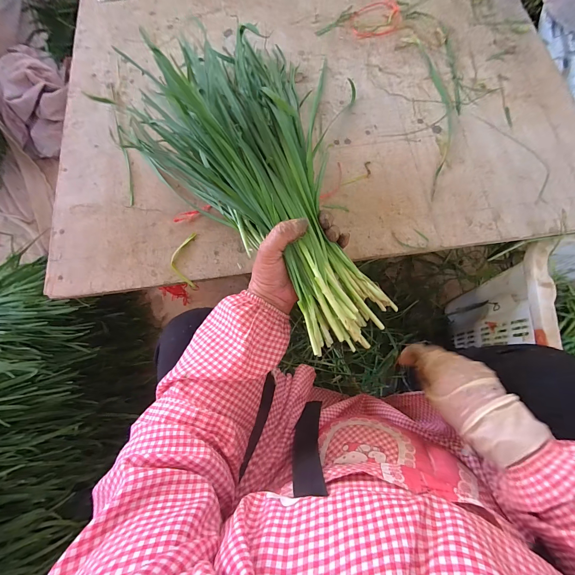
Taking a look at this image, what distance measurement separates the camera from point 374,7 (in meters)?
0.575

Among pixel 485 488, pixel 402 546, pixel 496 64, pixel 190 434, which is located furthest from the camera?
pixel 496 64

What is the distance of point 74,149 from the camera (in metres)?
0.498

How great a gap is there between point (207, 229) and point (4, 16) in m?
1.200

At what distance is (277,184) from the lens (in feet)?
0.962

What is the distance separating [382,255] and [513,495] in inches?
11.95

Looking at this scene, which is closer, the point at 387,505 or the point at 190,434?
the point at 387,505

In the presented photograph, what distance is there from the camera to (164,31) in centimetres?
57.8

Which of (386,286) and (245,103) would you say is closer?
(245,103)

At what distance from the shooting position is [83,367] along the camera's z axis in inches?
22.26

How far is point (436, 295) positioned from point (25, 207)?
129.5cm

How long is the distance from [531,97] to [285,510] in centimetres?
71.9

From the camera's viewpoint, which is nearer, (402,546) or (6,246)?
(402,546)

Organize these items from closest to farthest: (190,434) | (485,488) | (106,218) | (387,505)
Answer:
(387,505) < (190,434) < (485,488) < (106,218)

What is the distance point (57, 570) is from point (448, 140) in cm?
67.1

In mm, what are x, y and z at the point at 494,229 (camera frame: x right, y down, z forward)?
(319, -90, 436)

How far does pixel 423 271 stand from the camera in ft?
2.724

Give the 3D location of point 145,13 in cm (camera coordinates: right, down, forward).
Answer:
(-29.5, -57.0, 58.8)

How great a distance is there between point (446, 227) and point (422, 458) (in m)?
0.326

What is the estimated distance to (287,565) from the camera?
0.166 metres

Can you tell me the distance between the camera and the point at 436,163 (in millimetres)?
470

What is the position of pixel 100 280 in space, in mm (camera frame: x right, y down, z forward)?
(-285, -10, 431)

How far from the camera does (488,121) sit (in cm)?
49.1
